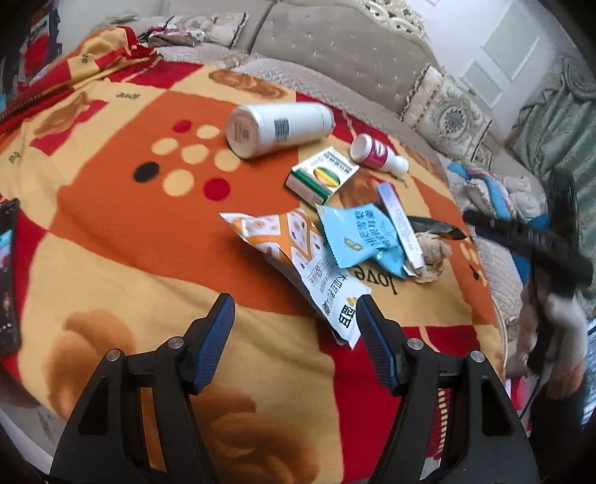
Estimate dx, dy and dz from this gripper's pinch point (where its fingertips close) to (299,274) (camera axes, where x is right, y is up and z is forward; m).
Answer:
(0.003, 0.013, 0.026)

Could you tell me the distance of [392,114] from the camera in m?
1.207

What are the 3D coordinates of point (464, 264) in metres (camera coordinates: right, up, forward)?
(0.305, -0.039, 0.330)

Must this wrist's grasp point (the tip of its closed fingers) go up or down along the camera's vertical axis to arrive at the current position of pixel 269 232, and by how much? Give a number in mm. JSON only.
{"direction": "up", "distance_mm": 42}

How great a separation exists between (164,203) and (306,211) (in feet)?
0.474

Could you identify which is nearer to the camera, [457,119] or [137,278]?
[137,278]

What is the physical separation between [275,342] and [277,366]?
0.058 feet

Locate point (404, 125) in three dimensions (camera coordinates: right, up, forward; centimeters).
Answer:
(67.7, 72.9, 117.2)

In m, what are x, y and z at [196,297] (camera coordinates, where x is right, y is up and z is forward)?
(-0.070, -0.039, 0.149)

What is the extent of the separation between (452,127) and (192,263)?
173.3 cm

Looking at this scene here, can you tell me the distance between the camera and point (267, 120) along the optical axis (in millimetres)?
222

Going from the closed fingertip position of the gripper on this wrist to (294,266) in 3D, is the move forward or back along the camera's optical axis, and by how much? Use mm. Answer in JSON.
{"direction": "forward", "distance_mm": 26}

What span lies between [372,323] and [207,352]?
0.068 meters

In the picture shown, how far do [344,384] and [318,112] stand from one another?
32.6cm

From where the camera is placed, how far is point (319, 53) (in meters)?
1.091

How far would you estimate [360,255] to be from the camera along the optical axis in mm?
197

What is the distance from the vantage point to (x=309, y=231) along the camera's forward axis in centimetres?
19.0

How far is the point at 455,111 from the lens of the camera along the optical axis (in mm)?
1079

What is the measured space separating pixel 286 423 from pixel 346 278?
13.0 centimetres

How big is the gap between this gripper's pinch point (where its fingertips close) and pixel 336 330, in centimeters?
4.9

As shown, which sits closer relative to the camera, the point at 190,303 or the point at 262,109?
the point at 190,303

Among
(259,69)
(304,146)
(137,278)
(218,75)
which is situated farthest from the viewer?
(259,69)

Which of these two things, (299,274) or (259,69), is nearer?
(299,274)

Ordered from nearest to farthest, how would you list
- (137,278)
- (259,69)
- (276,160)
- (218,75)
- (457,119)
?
(137,278) → (276,160) → (218,75) → (259,69) → (457,119)

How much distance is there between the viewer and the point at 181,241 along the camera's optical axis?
0.171 metres

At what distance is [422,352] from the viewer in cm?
6.8

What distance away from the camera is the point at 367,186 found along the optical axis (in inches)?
12.84
